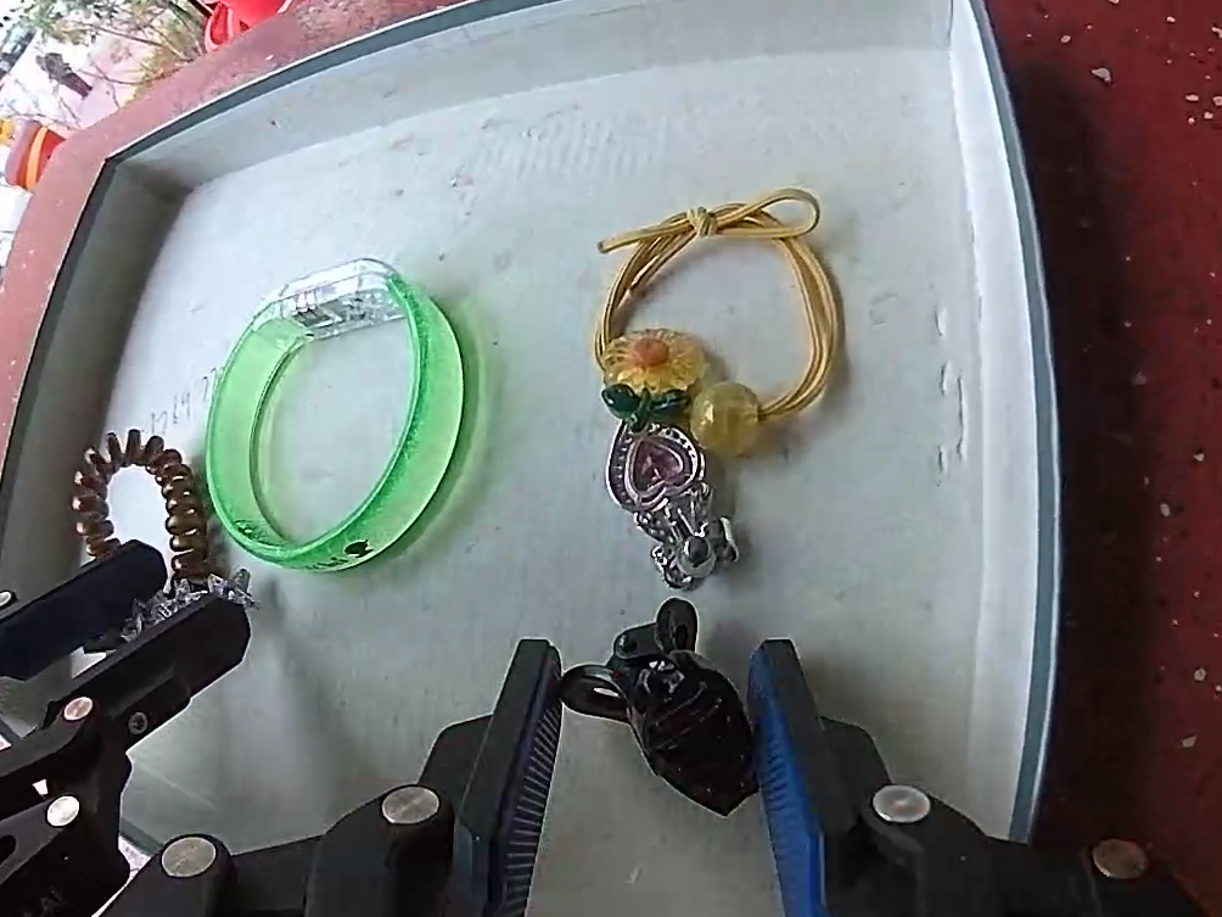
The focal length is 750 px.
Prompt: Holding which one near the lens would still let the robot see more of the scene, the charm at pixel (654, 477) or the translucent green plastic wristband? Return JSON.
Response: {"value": "the charm"}

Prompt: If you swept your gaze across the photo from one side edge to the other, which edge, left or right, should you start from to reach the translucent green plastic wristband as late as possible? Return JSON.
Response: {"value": "right"}

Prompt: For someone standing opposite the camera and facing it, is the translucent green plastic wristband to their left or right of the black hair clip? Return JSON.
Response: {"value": "right"}

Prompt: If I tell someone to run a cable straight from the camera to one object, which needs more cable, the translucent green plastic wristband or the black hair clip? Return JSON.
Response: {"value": "the translucent green plastic wristband"}

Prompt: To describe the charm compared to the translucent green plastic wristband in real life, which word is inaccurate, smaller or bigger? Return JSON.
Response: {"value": "bigger"}

